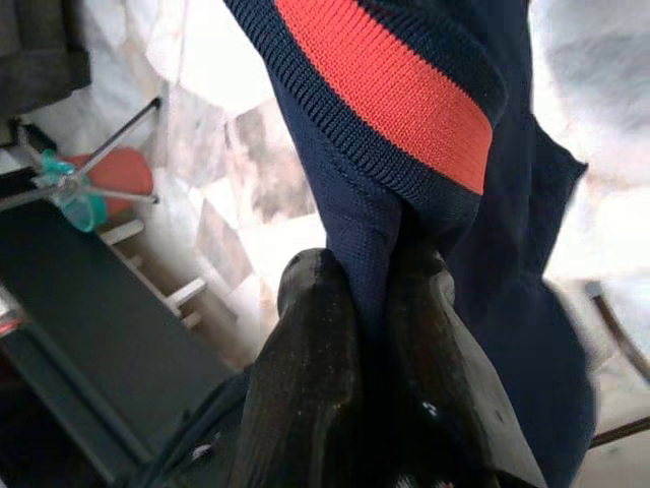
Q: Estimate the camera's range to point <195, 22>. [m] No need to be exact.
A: Estimated at 1.02 meters.
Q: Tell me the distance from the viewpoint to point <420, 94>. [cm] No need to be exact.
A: 7 centimeters.
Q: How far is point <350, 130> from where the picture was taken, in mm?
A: Depth: 68 millimeters.
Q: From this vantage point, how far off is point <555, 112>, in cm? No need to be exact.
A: It's roughly 67 centimeters from the lens.
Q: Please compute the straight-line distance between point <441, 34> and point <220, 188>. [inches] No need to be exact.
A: Looks like 49 inches.
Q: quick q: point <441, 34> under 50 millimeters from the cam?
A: no
